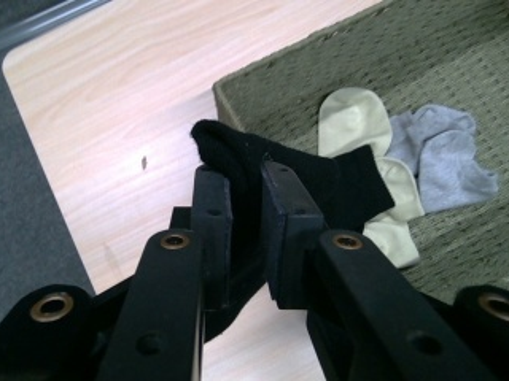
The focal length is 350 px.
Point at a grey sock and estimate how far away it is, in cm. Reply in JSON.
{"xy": [457, 184], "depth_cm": 35.2}
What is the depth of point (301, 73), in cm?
34.3
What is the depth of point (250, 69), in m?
0.291
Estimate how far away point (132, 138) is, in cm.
41.1
